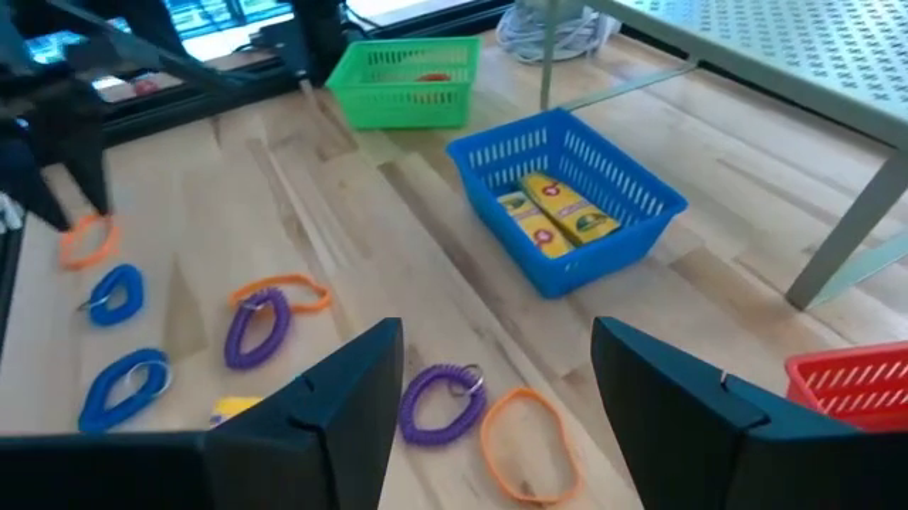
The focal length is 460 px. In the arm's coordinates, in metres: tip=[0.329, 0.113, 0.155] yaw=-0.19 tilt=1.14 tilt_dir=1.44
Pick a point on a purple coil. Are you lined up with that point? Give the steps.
Purple coil: pixel (456, 374)
Where the gripper would land if it went straight down: below the image
Error right in the image ~ -0.035 m
Error up in the image ~ 0.082 m
Image right, in the arm's axes = (cos(yaw), sin(yaw)) = (cos(-0.19), sin(-0.19)) = (0.982, -0.189)
Image up, in the arm's axes = (-sin(yaw), cos(yaw)) = (0.189, 0.982)
Move = error right * image right + error up * image up = -0.035 * (0.982, -0.189) + 0.082 * (0.189, 0.982) = (-0.019, 0.087) m
New position = tip + move = (0.329, 0.113) + (-0.019, 0.087) = (0.310, 0.200) m
Length of the move = sqrt((-0.019)**2 + 0.087**2) = 0.089 m
Lined up (within 0.02 m)? 0.089 >= 0.02, so no
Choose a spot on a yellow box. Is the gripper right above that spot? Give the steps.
Yellow box: pixel (585, 224)
Where the gripper would land if it went straight down: below the image
Error right in the image ~ 0.064 m
Error up in the image ~ 0.199 m
Image right, in the arm's axes = (cos(yaw), sin(yaw)) = (cos(-0.19), sin(-0.19)) = (0.982, -0.189)
Image up, in the arm's axes = (-sin(yaw), cos(yaw)) = (0.189, 0.982)
Move = error right * image right + error up * image up = 0.064 * (0.982, -0.189) + 0.199 * (0.189, 0.982) = (0.100, 0.183) m
New position = tip + move = (0.329, 0.113) + (0.100, 0.183) = (0.429, 0.296) m
Length of the move = sqrt(0.100**2 + 0.183**2) = 0.209 m
Lined up (within 0.02 m)? 0.209 >= 0.02, so no
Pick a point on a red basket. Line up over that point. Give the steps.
Red basket: pixel (846, 381)
Where the gripper would land if it went straight down: below the image
Error right in the image ~ 0.168 m
Error up in the image ~ 0.053 m
Image right, in the arm's axes = (cos(yaw), sin(yaw)) = (cos(-0.19), sin(-0.19)) = (0.982, -0.189)
Image up, in the arm's axes = (-sin(yaw), cos(yaw)) = (0.189, 0.982)
Move = error right * image right + error up * image up = 0.168 * (0.982, -0.189) + 0.053 * (0.189, 0.982) = (0.175, 0.020) m
New position = tip + move = (0.329, 0.113) + (0.175, 0.020) = (0.504, 0.133) m
Length of the move = sqrt(0.175**2 + 0.020**2) = 0.176 m
Lined up before the move (within 0.02 m)? 0.176 >= 0.02, so no
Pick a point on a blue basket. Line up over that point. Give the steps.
Blue basket: pixel (549, 143)
Where the gripper would land if it went straight down: below the image
Error right in the image ~ 0.049 m
Error up in the image ~ 0.291 m
Image right, in the arm's axes = (cos(yaw), sin(yaw)) = (cos(-0.19), sin(-0.19)) = (0.982, -0.189)
Image up, in the arm's axes = (-sin(yaw), cos(yaw)) = (0.189, 0.982)
Move = error right * image right + error up * image up = 0.049 * (0.982, -0.189) + 0.291 * (0.189, 0.982) = (0.103, 0.277) m
New position = tip + move = (0.329, 0.113) + (0.103, 0.277) = (0.432, 0.390) m
Length of the move = sqrt(0.103**2 + 0.277**2) = 0.296 m
Lined up before the move (within 0.02 m)? 0.296 >= 0.02, so no
